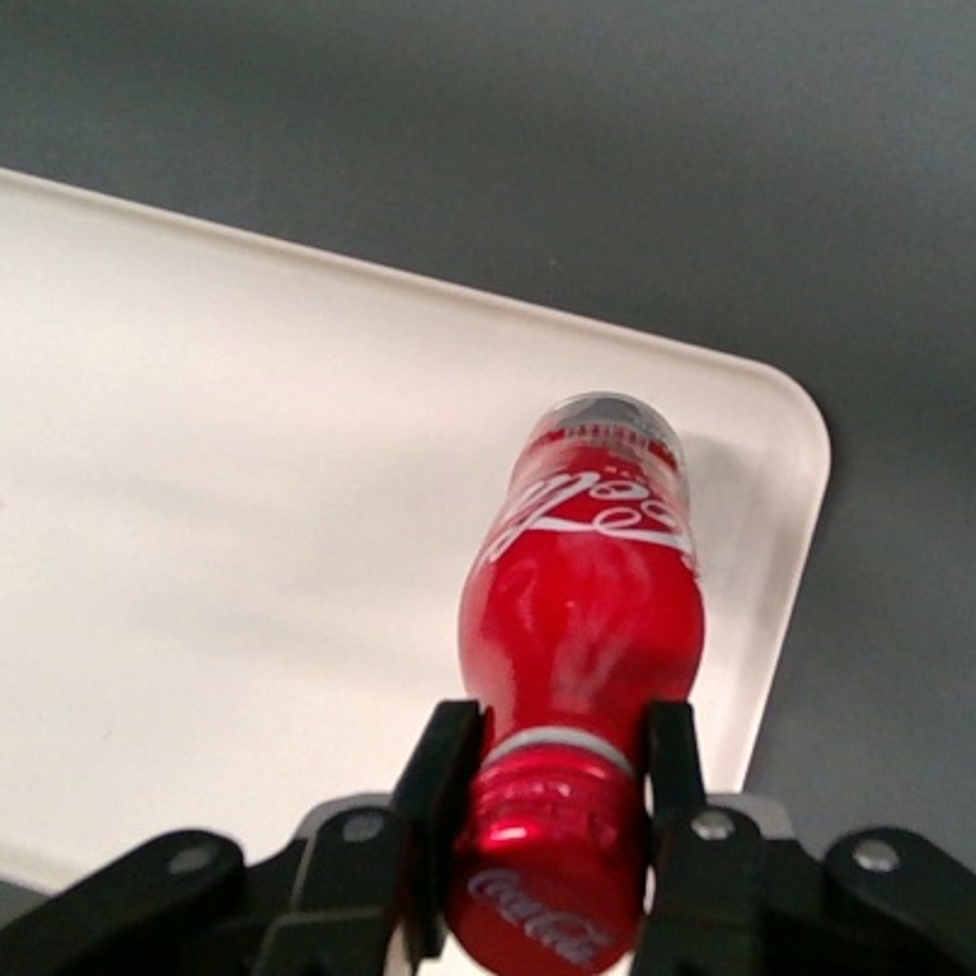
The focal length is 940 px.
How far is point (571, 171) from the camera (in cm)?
35.3
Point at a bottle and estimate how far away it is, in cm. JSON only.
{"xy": [583, 615], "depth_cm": 16.3}
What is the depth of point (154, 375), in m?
0.365
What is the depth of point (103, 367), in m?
0.366
